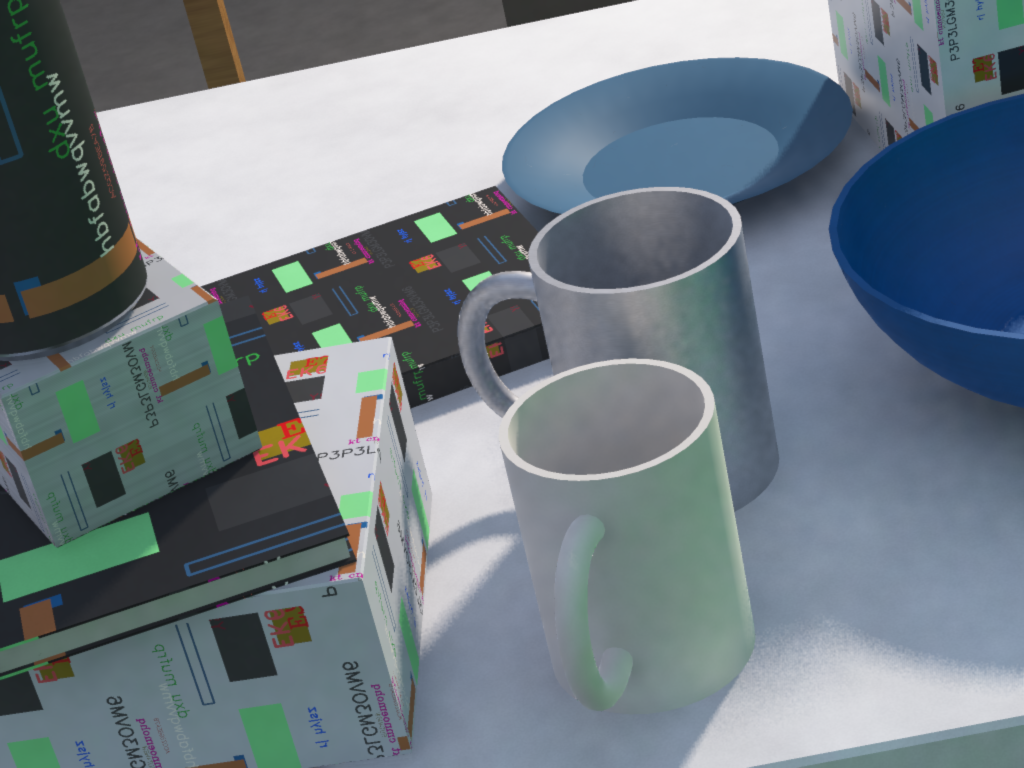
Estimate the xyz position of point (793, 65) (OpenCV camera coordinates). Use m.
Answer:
(0.135, -0.153, 1.074)

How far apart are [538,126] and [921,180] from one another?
0.24m

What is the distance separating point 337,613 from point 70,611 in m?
0.08

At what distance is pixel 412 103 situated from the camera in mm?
1172

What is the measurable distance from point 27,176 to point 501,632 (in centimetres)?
22.8

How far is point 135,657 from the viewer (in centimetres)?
70.6

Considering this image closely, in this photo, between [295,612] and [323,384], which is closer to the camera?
[295,612]

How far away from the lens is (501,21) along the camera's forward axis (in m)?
3.56

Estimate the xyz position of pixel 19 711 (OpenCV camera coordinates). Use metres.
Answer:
(-0.158, 0.105, 0.718)

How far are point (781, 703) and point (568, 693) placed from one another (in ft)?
0.23

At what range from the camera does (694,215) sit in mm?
810

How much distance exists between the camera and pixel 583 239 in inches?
32.18

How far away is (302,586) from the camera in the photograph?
2.269ft

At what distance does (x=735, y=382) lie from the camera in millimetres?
784

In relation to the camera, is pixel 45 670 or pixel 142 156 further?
pixel 142 156

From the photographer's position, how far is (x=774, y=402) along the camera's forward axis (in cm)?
86.1

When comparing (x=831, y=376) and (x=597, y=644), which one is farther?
(x=831, y=376)

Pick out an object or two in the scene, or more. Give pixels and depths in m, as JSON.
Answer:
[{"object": "plate", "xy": [679, 132], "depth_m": 1.070}]
